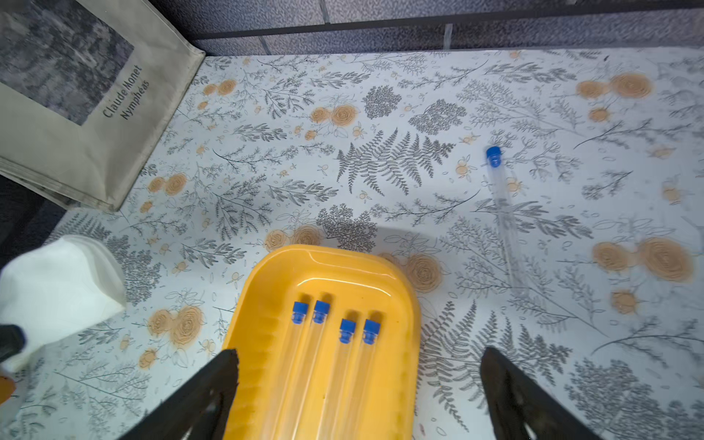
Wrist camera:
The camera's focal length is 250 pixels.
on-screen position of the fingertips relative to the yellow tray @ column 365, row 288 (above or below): below
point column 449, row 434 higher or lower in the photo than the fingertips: lower
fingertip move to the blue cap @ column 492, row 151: right 158 millimetres / up 27 millimetres / forward 231 millimetres
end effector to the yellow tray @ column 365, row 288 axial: 147 millimetres
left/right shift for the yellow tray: right 9 millimetres
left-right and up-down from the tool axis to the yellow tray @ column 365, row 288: right 9 millimetres / down 92 millimetres
